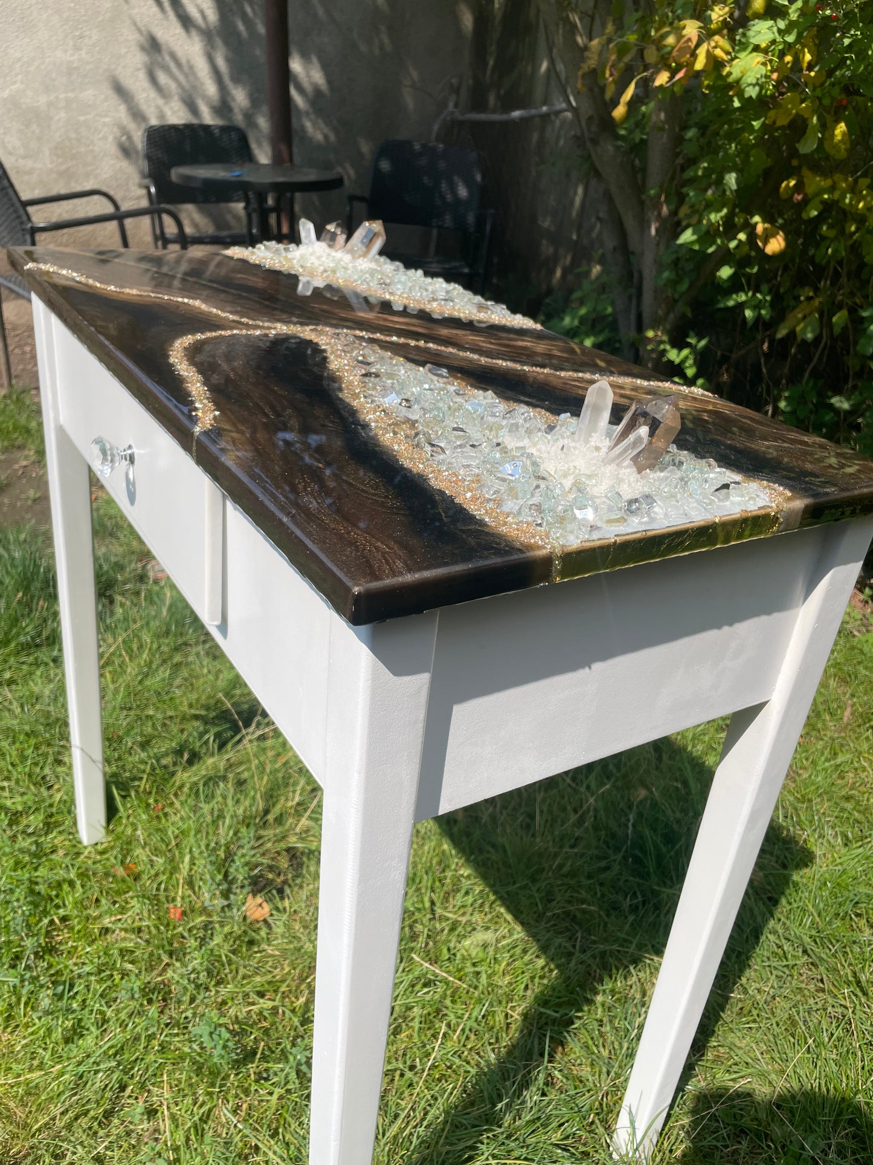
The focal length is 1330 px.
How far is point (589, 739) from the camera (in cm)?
143.1
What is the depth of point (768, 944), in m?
2.301
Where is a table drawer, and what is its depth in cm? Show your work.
Position in the image: (150, 478)
Endpoints: (52, 317), (220, 620)
Span in the image = √((220 − 52)² + (620 − 317)²) = 346 px
Actual span ≈ 42.9 cm
Distance = focal length × actual span / span in the image = 1330 × 42.9 / 346 = 164.9 cm
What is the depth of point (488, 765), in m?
1.352
